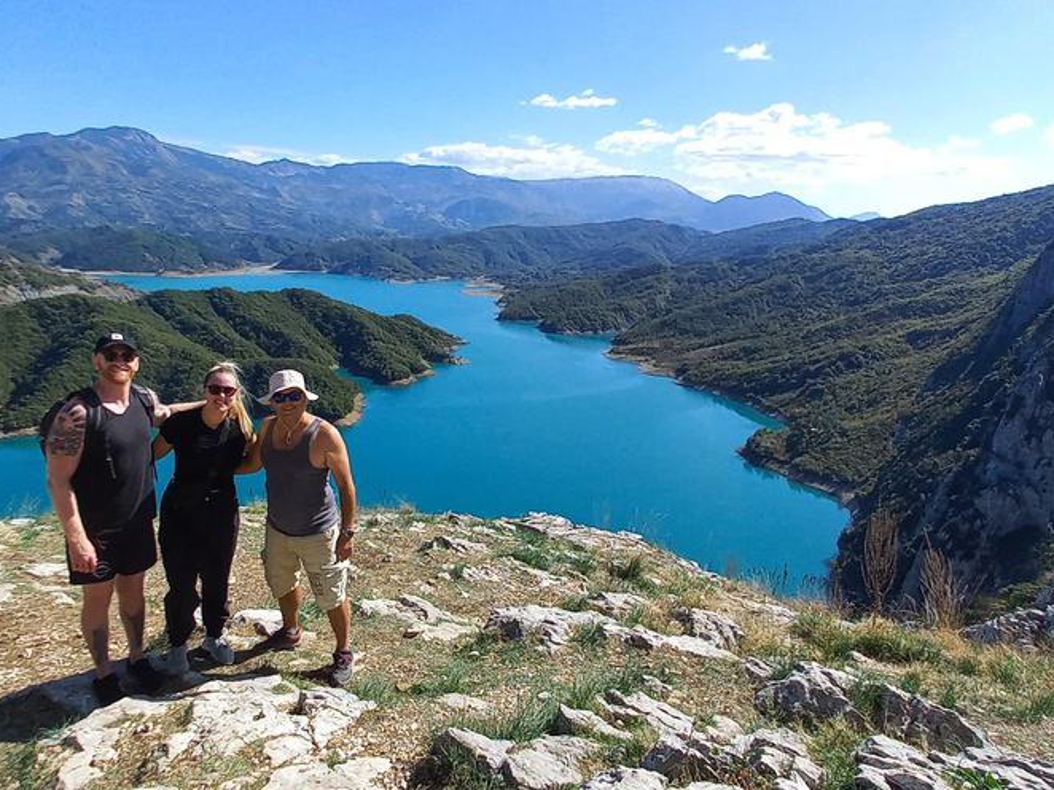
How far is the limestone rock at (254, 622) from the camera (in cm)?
466.4
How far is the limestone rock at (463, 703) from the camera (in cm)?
373.0
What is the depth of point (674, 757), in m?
2.950
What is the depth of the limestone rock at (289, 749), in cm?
309.5
